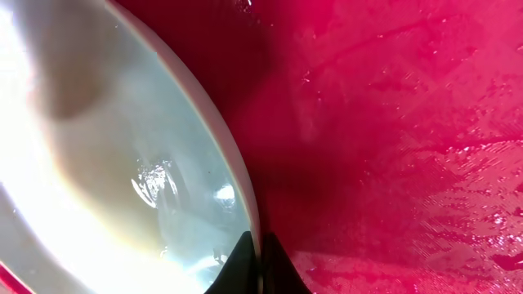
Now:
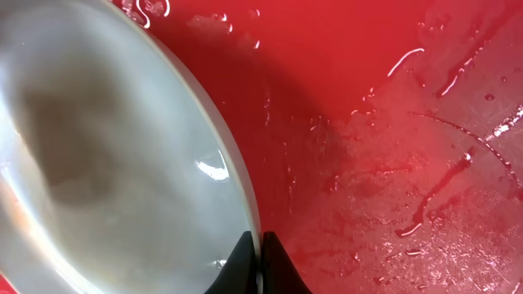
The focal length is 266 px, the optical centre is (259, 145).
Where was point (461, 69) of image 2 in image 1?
out of view
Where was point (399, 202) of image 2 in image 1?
[501, 206]
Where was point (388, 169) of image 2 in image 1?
[474, 141]
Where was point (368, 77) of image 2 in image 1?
out of view
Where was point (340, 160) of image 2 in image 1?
[370, 129]
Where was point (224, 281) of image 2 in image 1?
on the gripper
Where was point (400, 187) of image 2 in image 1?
[503, 176]
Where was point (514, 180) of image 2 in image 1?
out of view
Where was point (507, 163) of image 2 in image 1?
out of view
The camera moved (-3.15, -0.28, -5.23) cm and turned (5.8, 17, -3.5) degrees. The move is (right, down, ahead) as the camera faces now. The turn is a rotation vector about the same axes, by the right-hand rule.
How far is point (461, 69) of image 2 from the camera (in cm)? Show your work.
Match in image 1: out of view, so can't triangulate
Estimated depth ≈ 11.1 cm
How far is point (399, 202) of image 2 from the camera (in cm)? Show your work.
Match in image 1: (501, 206)
Lens distortion: small
Without the rotation = (501, 206) rotated by (-5.8, -17, 3.5) degrees = (385, 231)
Shift in y = 231 - 202 = 29 px
Pixels from centre = 231 - 145 = 86 px
Depth = (focal length × move down - pixels from centre × move ahead) / shift = (266 × (-0.28) - 86 × (-5.23)) / 29 = (-74.48 - (-449.78)) / 29 = 375.3 / 29 = 12.9 cm
